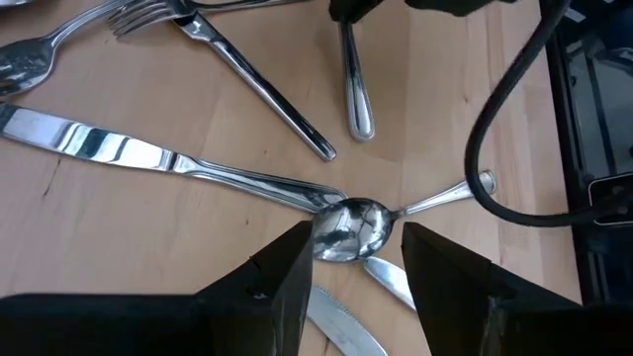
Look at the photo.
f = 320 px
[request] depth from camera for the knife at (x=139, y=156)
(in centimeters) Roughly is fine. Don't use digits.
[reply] Eighteen centimetres.
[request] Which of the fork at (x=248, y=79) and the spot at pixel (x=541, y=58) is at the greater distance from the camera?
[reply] The spot at pixel (x=541, y=58).
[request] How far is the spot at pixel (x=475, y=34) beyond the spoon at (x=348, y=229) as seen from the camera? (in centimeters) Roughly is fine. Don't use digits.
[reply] Twelve centimetres.
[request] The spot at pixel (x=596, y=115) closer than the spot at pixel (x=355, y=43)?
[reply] No.
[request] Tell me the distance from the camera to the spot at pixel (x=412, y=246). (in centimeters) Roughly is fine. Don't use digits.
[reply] Nine centimetres.
